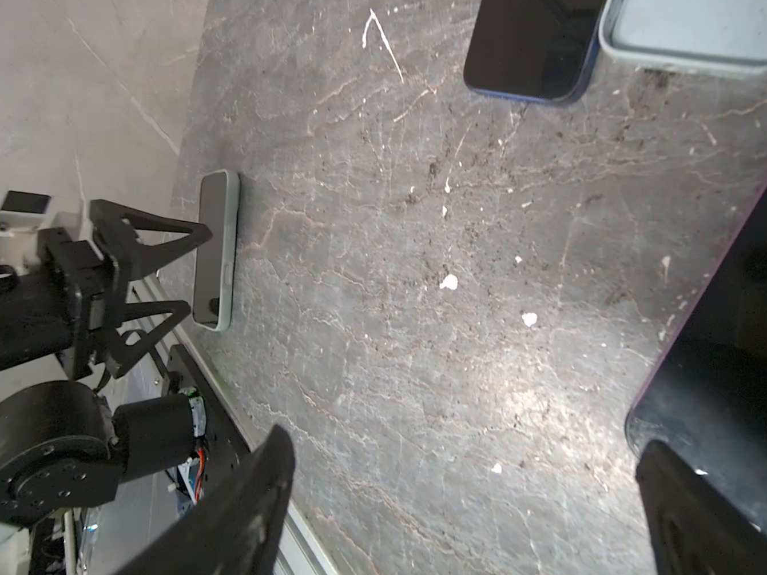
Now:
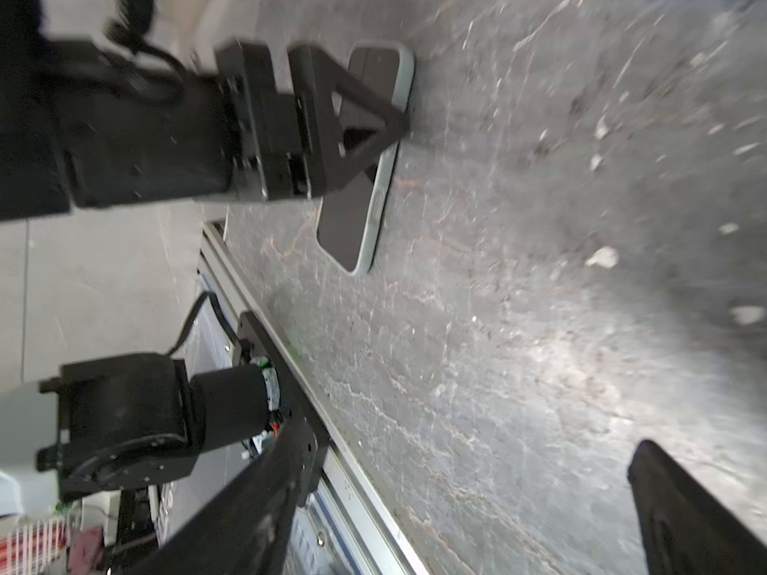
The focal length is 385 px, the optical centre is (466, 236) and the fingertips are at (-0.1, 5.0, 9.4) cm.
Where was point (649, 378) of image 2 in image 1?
[477, 370]
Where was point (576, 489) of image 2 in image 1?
[434, 465]
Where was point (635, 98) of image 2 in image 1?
[466, 166]
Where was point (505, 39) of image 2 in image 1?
[387, 114]
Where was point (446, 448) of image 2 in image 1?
[346, 449]
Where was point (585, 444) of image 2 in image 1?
[440, 428]
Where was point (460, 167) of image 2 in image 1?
[357, 212]
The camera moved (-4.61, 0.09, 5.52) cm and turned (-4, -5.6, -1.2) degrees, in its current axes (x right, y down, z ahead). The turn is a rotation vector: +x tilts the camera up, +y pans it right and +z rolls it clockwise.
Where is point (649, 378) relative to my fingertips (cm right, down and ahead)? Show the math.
Same point in image 1: (477, 370)
Lens distortion: small
Corrected for the turn = (477, 370) rotated by (4, 5.6, 1.2) degrees = (512, 342)
Disparity in x = 512 - 649 = -137 px
Pixels from centre = 512 - 466 = 46 px
Depth = (focal length × move right - pixels from centre × move ahead) / disparity = (385 × (-4.61) - 46 × 5.52) / (-137) = (-1774.85 - 253.92) / (-137) = -2028.77 / (-137) = 14.8 cm
Right of the camera ≈ 7.0 cm
Down from the camera ≈ 5.1 cm
Offset = (right, down, depth) - fingertips = (7.0, 5.1, 14.8) - (-0.1, 5.0, 9.4) = (7.1, 0.1, 5.4) cm
Between the fingers? no
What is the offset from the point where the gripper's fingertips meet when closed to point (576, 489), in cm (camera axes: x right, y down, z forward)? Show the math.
Same point in image 1: (434, 465)
Lens distortion: small
Corrected for the turn = (434, 465) rotated by (4, 5.6, 1.2) degrees = (468, 429)
Disparity in x = 468 - 576 = -108 px
Pixels from centre = 468 - 466 = 2 px
Depth = (focal length × move right - pixels from centre × move ahead) / disparity = (385 × (-4.61) - 2 × 5.52) / (-108) = (-1774.85 - 11.04) / (-108) = -1785.89 / (-108) = 16.5 cm
Right of the camera ≈ 4.8 cm
Down from the camera ≈ 10.2 cm
Offset = (right, down, depth) - fingertips = (4.8, 10.2, 16.5) - (-0.1, 5.0, 9.4) = (4.9, 5.2, 7.1) cm
Between the fingers? no
